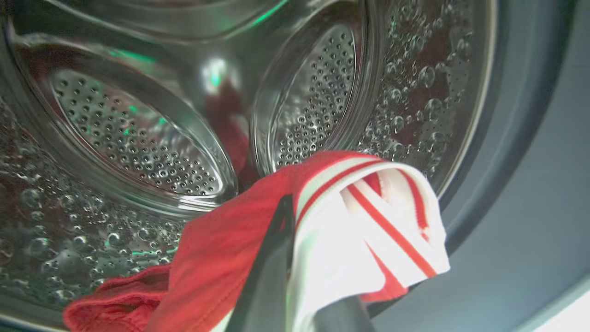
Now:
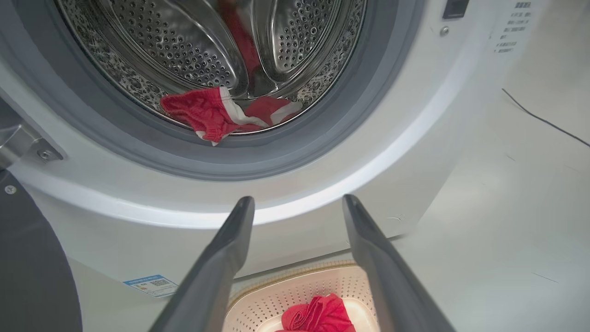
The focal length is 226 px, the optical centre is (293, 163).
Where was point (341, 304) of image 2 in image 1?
out of view
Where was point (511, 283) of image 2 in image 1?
out of view
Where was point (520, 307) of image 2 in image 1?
out of view
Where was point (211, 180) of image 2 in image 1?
out of view
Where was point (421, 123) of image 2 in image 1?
out of view
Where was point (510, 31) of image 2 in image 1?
out of view
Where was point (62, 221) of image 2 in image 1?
out of view
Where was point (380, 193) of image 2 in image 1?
out of view
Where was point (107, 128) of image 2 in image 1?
out of view
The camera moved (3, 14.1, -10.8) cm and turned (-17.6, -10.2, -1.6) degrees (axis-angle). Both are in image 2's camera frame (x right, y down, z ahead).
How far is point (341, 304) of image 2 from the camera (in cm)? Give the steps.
In image 1: out of view, so can't triangulate
Depth ~ 38.1 cm
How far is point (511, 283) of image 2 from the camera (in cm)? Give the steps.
In image 1: out of view, so can't triangulate
Depth ~ 42.4 cm
